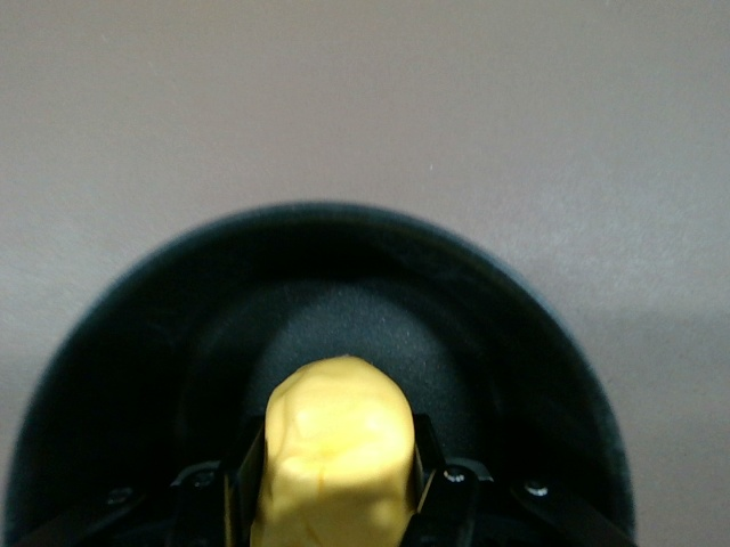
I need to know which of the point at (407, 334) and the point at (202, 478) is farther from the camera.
The point at (407, 334).
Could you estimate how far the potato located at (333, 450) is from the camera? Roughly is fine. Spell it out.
Thirteen centimetres.
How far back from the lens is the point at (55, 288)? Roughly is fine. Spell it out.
Twenty-one centimetres.
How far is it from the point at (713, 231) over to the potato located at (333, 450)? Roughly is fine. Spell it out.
Twenty centimetres.
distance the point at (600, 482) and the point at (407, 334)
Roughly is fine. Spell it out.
Ten centimetres.
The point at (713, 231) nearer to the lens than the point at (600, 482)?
No.
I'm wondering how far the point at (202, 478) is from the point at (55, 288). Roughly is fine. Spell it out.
Fifteen centimetres.
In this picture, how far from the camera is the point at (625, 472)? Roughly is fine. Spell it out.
Eleven centimetres.
